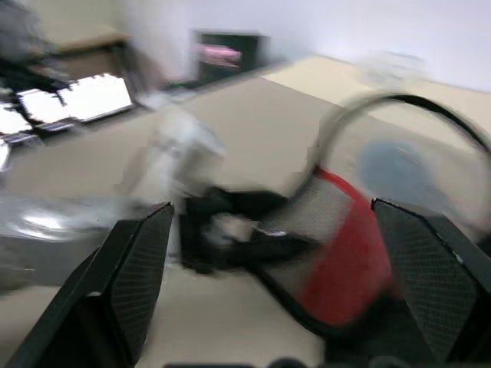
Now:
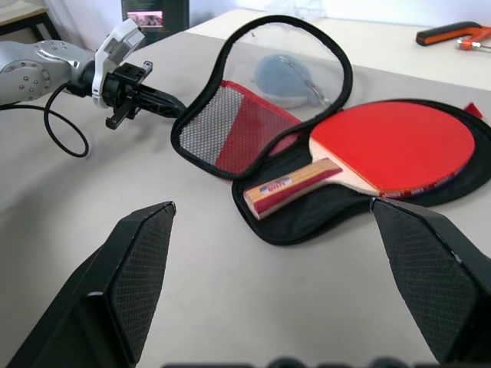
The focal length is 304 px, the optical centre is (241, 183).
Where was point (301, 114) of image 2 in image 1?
hidden
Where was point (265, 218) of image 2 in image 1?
out of view
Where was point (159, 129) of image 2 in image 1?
hidden
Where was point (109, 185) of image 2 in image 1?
hidden
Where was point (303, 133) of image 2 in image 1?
hidden
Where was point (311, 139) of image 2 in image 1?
hidden
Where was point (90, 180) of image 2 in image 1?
hidden
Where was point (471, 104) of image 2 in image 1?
out of view
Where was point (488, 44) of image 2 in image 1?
out of view
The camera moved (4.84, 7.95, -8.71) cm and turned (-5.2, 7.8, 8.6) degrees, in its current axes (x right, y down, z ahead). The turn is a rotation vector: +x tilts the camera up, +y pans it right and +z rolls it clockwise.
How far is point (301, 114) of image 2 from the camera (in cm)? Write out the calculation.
Same point in image 1: hidden, so can't triangulate
Depth by eye: about 39.1 cm
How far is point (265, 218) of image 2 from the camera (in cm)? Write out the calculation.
Same point in image 1: out of view, so can't triangulate
Depth by eye: about 27.8 cm
